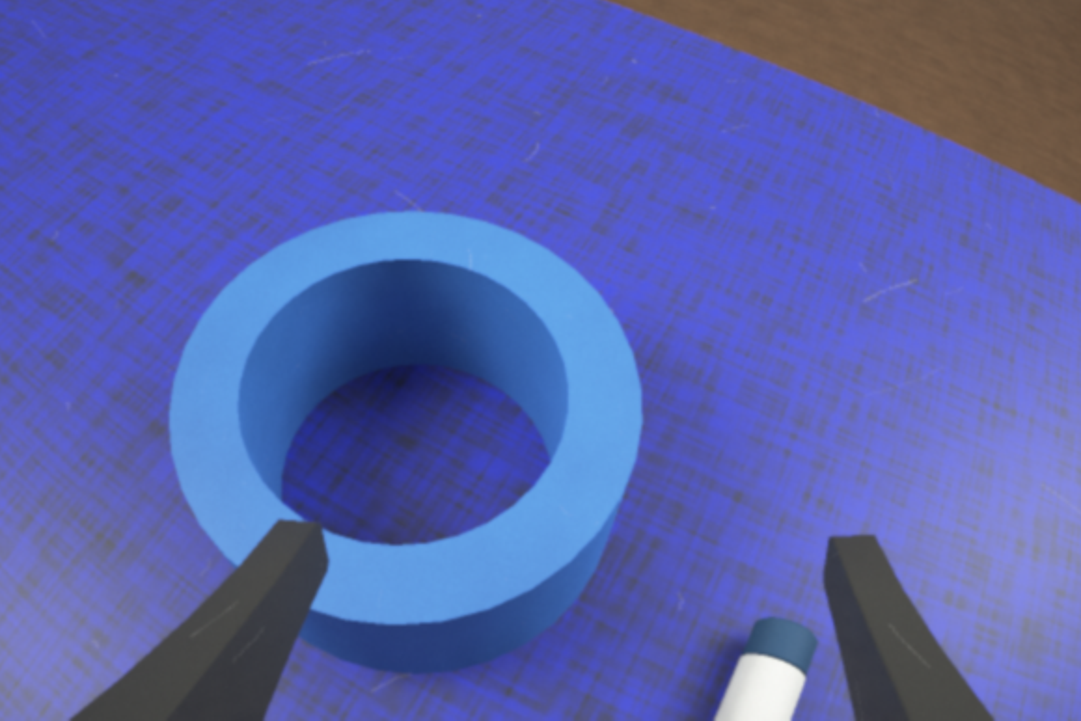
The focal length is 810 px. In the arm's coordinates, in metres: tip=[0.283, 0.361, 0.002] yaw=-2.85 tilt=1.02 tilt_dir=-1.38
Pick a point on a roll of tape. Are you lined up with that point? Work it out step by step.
Roll of tape: at (414, 315)
Spot straight below the gripper: (536, 684)
Gap right in the picture ≈ -0.041 m
Gap up in the picture ≈ 0.092 m
Picture right, in the arm's axes = (cos(yaw), sin(yaw)) = (cos(-2.85), sin(-2.85)) = (-0.958, -0.287)
Picture up, in the arm's axes = (-sin(yaw), cos(yaw)) = (0.287, -0.958)
Move = gap right · picture right + gap up · picture up = -0.041 · (-0.958, -0.287) + 0.092 · (0.287, -0.958) = (0.066, -0.076) m
Goal = tip + move = (0.283, 0.361) + (0.066, -0.076) = (0.349, 0.285) m
Length of the move = √(0.066² + (-0.076)²) = 0.101 m
Lined up (within 0.02 m)? 0.101 ≥ 0.02, so no
